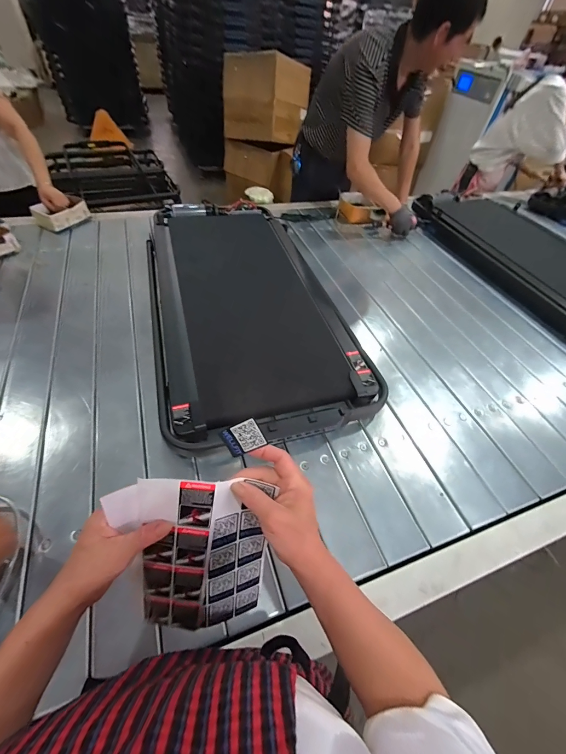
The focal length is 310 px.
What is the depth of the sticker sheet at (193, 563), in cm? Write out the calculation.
Opposite edges: (109, 525), (260, 525)
Actual size ≈ 18.1 cm
Size in pixels = 260 − 109 = 151 px
Distance = focal length × actual size / size in pixels = 310 × 18.1 / 151 = 37.2 cm
